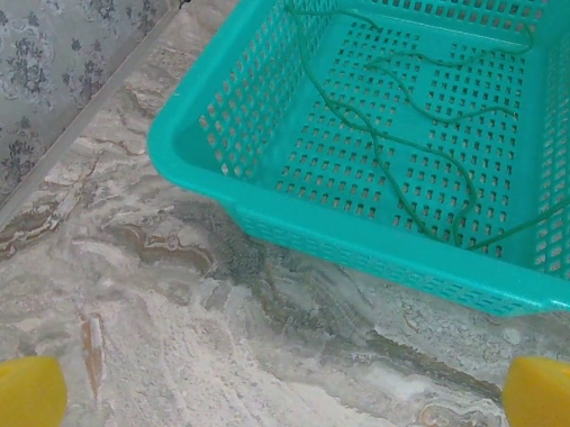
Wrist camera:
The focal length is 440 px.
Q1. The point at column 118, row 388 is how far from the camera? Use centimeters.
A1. Approx. 25.9 cm.

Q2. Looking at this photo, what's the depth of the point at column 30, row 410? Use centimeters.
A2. Approx. 8.2 cm.

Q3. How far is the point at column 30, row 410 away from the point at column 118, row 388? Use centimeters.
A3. Approx. 19.6 cm.

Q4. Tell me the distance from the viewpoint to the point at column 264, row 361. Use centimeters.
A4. Approx. 26.9 cm.

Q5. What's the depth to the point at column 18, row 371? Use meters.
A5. Approx. 0.081 m.

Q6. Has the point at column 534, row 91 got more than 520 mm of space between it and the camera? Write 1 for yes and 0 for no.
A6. 0

